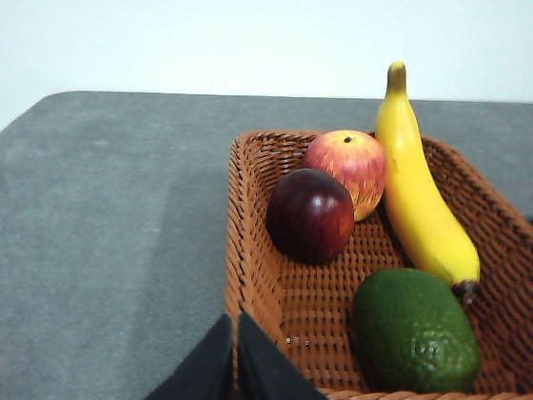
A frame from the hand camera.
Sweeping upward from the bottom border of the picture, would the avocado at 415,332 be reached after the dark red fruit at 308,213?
no

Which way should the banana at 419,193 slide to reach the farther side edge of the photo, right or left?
left

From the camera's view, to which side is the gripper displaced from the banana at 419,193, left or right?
left

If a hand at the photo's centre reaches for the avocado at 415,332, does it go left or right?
right

